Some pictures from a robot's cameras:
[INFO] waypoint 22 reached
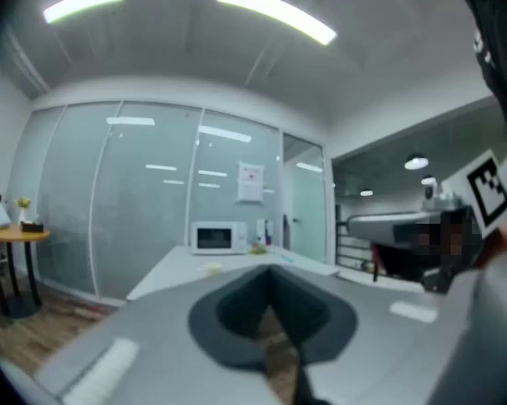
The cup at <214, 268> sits 56 cm from the camera.
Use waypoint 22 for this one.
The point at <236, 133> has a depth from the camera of 163 cm.
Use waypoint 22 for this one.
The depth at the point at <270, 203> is 169 cm.
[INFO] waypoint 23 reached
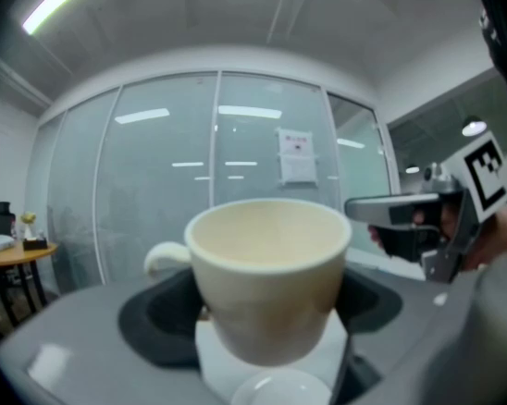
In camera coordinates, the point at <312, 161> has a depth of 107 cm.
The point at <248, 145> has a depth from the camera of 101 cm.
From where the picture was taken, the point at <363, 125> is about 137 cm away.
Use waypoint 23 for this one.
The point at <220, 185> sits 98 cm from the camera.
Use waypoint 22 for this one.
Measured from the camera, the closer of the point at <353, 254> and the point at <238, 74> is the point at <238, 74>.
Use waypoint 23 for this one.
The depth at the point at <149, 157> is 92 cm.
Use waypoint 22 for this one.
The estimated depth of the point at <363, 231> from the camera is 13 cm.
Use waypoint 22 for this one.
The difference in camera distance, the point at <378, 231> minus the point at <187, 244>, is -120 cm.
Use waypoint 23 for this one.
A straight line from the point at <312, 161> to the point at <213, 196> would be 83 cm long.
